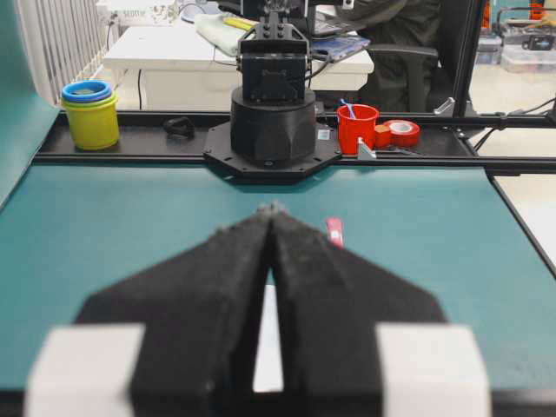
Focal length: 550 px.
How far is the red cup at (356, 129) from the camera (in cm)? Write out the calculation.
Physical span ≈ 5.5 cm
Opposite edges: (338, 129), (374, 129)
Span in pixels = 374 − 338 = 36 px
Depth = focal length × physical span ÷ span in pixels = 550 × 5.5 ÷ 36 = 84.0 cm
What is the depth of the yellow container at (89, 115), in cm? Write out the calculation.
Physical span ≈ 7.2 cm
Opposite edges: (90, 103), (96, 150)
Span in pixels = √((96 − 90)² + (150 − 103)²) = 47 px
Depth = focal length × physical span ÷ span in pixels = 550 × 7.2 ÷ 47 = 84.3 cm
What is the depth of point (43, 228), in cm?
66.1
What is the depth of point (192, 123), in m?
0.919
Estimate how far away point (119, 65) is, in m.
1.407
